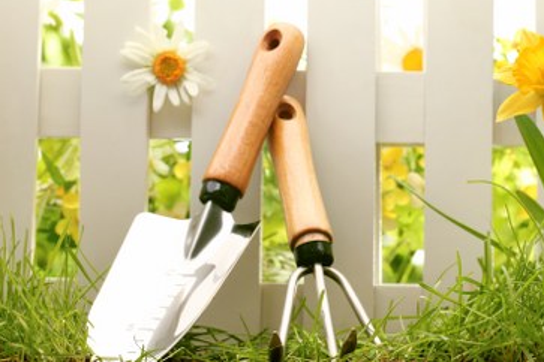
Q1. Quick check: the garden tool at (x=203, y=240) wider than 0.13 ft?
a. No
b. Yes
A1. b

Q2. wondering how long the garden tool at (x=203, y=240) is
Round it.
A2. 1 ft

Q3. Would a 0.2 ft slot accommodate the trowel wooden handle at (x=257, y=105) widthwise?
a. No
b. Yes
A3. b

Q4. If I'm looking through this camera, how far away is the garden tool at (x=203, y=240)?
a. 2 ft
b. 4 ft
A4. b

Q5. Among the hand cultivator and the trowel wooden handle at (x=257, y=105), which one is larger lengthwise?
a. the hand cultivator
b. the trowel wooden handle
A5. a

